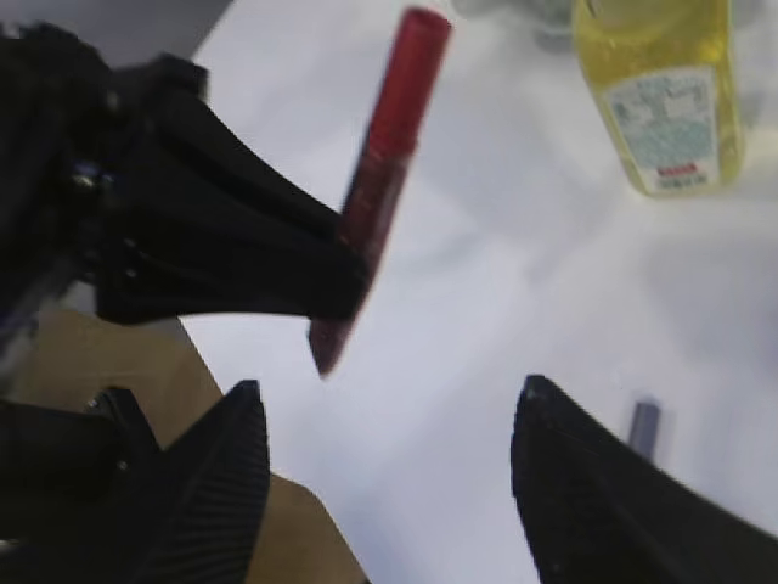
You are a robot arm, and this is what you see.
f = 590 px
Query: I'm trying to aim at the yellow bottle — tell me the sideways and up/down shift. Roughly is fine.
Result: To face the yellow bottle head-on, the hand should translate 11 cm to the right and 5 cm up.
Query: Compute the distance along the gripper's forward axis from the finger tips to the yellow bottle. Roughly is fine.
Result: The forward distance from the fingertips along the approach axis to the yellow bottle is 16 cm.
